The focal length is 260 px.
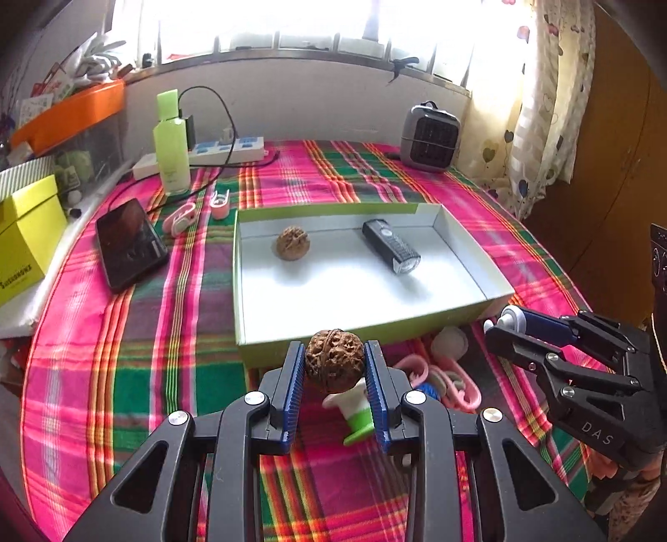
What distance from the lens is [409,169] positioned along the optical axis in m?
0.455

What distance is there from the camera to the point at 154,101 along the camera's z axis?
1.198 feet

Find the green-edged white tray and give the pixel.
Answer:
(354, 329)

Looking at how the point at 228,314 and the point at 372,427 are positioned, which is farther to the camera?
the point at 228,314

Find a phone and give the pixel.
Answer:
[129,244]

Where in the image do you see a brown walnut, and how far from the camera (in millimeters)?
(333, 359), 105 millimeters

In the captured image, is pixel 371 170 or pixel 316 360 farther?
pixel 371 170

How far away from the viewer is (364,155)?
472 mm

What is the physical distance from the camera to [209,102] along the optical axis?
1.402 feet

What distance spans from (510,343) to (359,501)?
0.131m

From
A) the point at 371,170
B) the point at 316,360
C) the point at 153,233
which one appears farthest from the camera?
the point at 371,170

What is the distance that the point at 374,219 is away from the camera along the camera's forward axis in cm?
26.1

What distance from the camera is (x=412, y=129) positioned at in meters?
0.405

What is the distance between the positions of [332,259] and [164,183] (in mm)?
269

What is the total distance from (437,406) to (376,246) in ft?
0.644

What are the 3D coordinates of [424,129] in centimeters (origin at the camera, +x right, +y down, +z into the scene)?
(17.1, -29.0, 39.7)

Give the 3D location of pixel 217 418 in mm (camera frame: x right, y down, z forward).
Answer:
(-38, 44, 69)

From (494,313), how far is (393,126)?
1.961 ft

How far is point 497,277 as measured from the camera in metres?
0.219

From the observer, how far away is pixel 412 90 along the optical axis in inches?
20.66

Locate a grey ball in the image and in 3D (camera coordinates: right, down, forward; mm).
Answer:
(449, 340), at (90, 44, 181)
